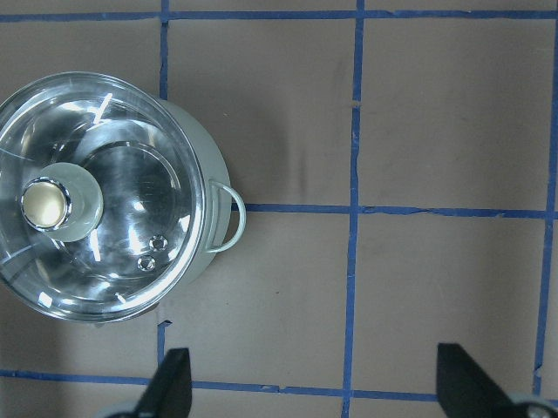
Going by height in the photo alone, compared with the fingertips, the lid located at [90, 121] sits higher.
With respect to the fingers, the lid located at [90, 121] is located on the left.
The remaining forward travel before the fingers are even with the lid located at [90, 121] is 296 millimetres.
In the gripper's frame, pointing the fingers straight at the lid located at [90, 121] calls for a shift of 221 millimetres left and 121 millimetres up.
